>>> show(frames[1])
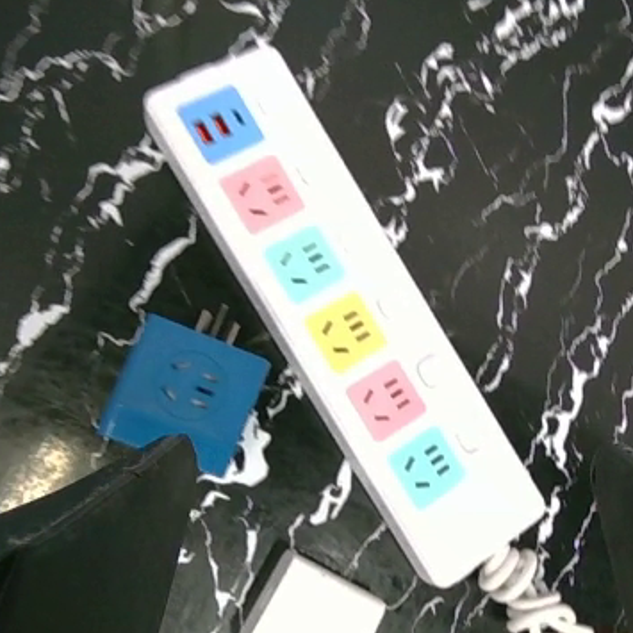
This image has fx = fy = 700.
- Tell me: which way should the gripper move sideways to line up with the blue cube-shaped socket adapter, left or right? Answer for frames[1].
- left
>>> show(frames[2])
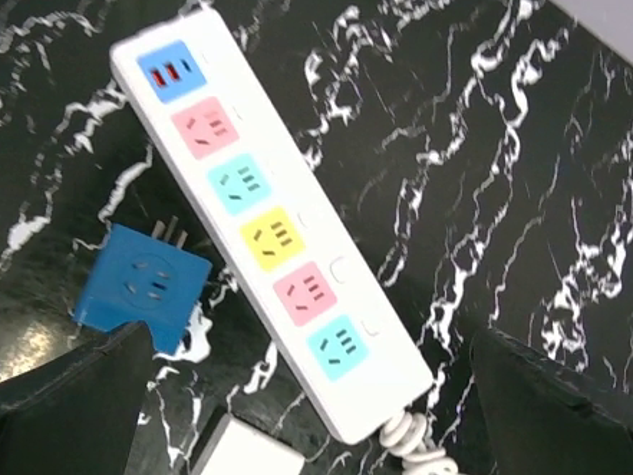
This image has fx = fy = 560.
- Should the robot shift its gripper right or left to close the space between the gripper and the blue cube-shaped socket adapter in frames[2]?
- left
